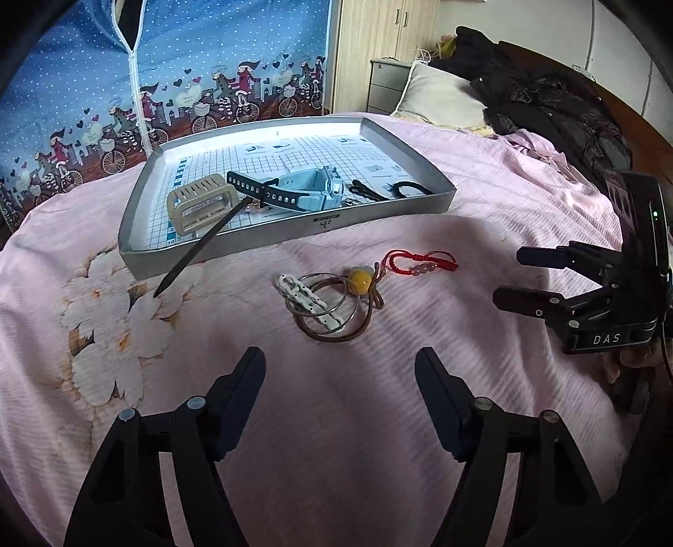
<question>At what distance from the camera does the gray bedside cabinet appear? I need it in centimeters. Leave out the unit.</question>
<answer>91.2</answer>
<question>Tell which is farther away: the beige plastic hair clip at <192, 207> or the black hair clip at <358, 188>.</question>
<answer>black hair clip</answer>
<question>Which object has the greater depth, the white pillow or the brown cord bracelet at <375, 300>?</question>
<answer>white pillow</answer>
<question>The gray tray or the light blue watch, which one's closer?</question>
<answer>light blue watch</answer>
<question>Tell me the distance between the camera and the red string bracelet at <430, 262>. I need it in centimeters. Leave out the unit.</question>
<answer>21.9</answer>
